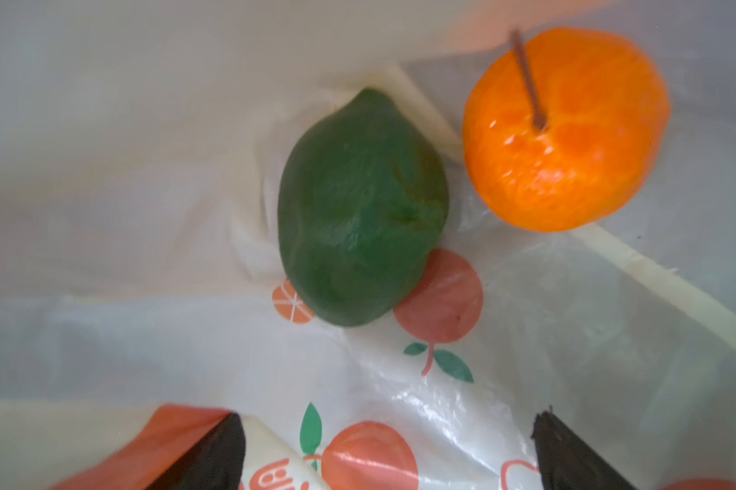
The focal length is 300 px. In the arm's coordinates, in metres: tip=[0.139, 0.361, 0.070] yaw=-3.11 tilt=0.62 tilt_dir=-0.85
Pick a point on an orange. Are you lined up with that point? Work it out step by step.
Orange: pixel (566, 129)
Going straight down, the gripper lands at: (437, 369)
Offset right in the picture ≈ 0.050 m
Offset up in the picture ≈ 0.085 m
Picture right, in the arm's axes = (cos(yaw), sin(yaw)) = (cos(-3.11), sin(-3.11)) = (-1.000, -0.032)
Picture up, in the arm's axes = (-sin(yaw), cos(yaw)) = (0.032, -1.000)
Move = offset right * picture right + offset up * picture up = 0.050 * (-1.000, -0.032) + 0.085 * (0.032, -1.000) = (-0.047, -0.087) m
Target = tip + move = (0.139, 0.361) + (-0.047, -0.087) = (0.092, 0.274) m
Length of the move = sqrt((-0.047)^2 + (-0.087)^2) = 0.099 m
Lined up (within 0.02 m)? 0.099 >= 0.02, so no
